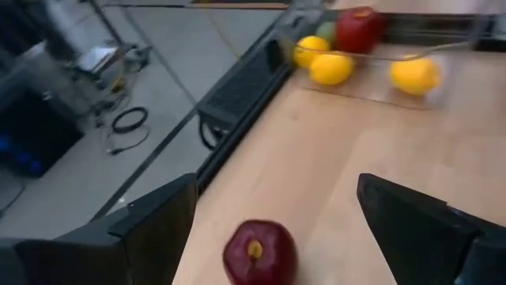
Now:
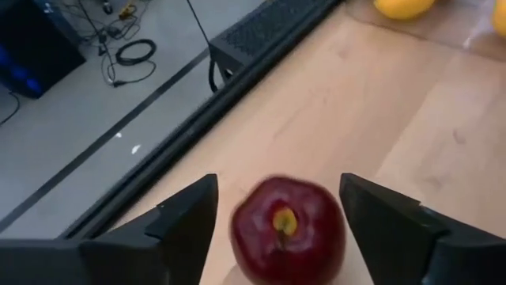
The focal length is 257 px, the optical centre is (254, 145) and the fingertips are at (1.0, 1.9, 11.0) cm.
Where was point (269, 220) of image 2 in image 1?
[245, 250]
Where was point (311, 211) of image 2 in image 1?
[271, 241]
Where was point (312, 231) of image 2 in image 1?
[273, 254]
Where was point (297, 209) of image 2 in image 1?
[262, 240]
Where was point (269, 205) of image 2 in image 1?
[245, 240]
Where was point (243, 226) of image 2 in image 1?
[230, 256]
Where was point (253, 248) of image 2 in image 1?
[237, 270]
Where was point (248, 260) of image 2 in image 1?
[235, 278]
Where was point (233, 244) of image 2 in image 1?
[225, 269]
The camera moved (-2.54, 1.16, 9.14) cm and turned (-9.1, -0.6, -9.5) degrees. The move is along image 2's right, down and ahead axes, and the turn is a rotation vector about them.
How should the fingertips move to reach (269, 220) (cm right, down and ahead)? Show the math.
Same point in image 1: (245, 250)
Lens distortion: small
Corrected for the turn = (245, 250) rotated by (9.1, 0.6, 9.5) degrees = (235, 203)
Disparity in x = 235 - 269 = -34 px
Pixels from centre = 235 - 254 = -19 px
Depth = (focal length × move right - pixels from centre × move ahead) / disparity = (257 × (-2.54) - (-19) × 9.14) / (-34) = (-652.78 - (-173.66)) / (-34) = -479.12 / (-34) = 14.1 cm
Right of the camera = (x - centre x) × depth / focal length = (269 - 254) × 14.1 / 257 = 0.8 cm
Down from the camera = (y - centre y) × depth / focal length = (220 - 145) × 14.1 / 257 = 4.1 cm
Offset = (right, down, depth) - fingertips = (0.8, 4.1, 14.1) - (1.0, 1.9, 11.0) = (-0.2, 2.2, 3.1) cm
Between the fingers? no
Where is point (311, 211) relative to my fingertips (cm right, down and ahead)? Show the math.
Same point in image 1: (271, 241)
Lens distortion: small
Corrected for the turn = (271, 241) rotated by (9.1, 0.6, 9.5) degrees = (261, 199)
Disparity in x = 261 - 311 = -50 px
Pixels from centre = 261 - 254 = 7 px
Depth = (focal length × move right - pixels from centre × move ahead) / disparity = (257 × (-2.54) - 7 × 9.14) / (-50) = (-652.78 - 63.98) / (-50) = -716.76 / (-50) = 14.3 cm
Right of the camera = (x - centre x) × depth / focal length = (311 - 254) × 14.3 / 257 = 3.2 cm
Down from the camera = (y - centre y) × depth / focal length = (211 - 145) × 14.3 / 257 = 3.7 cm
Offset = (right, down, depth) - fingertips = (3.2, 3.7, 14.3) - (1.0, 1.9, 11.0) = (2.2, 1.8, 3.3) cm
Between the fingers? no
